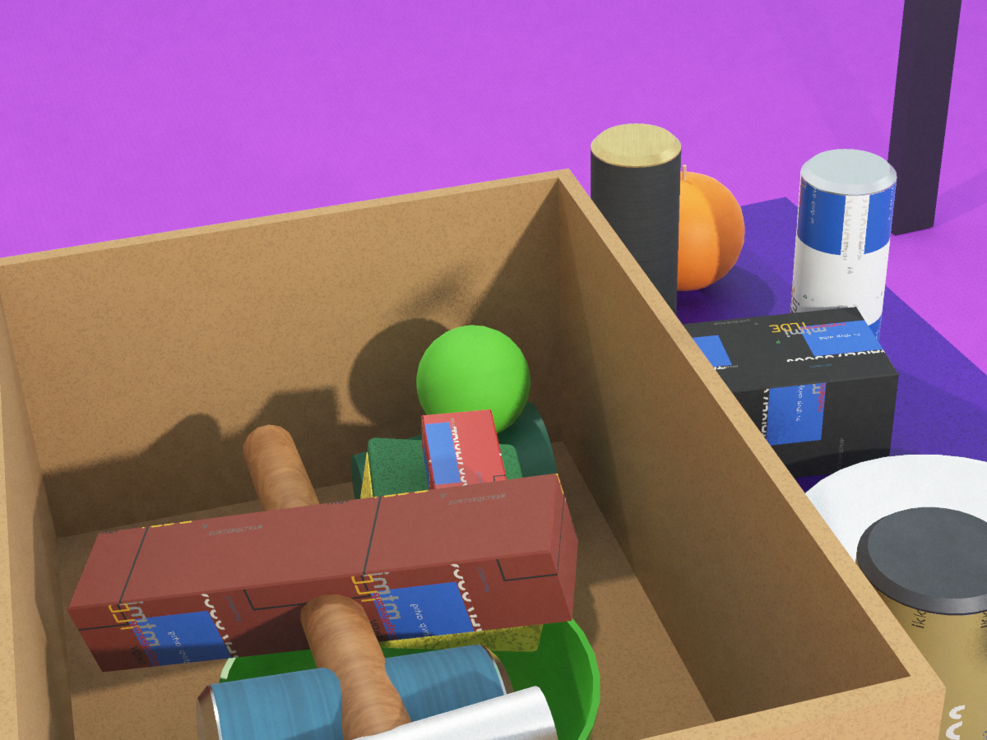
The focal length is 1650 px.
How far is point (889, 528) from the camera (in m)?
0.68
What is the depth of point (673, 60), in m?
3.10
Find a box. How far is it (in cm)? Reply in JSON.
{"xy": [328, 551], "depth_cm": 64.9}
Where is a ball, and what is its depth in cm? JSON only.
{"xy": [474, 375], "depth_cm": 79.7}
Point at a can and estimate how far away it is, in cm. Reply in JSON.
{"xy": [843, 233], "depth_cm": 92.5}
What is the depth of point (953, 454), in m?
0.93
